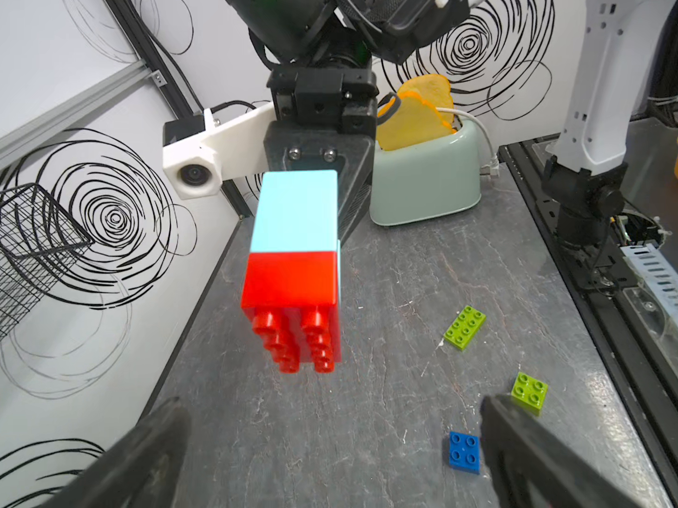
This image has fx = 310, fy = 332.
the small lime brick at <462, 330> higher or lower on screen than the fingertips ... higher
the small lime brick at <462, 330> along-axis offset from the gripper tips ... 28.9 cm
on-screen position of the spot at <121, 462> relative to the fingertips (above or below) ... below
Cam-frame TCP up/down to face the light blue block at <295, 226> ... up
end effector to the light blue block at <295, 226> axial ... 4.0 cm
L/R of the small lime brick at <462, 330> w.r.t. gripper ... right
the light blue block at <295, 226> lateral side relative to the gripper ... left
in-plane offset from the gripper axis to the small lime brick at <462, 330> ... right: 19.1 cm / down: 24.5 cm
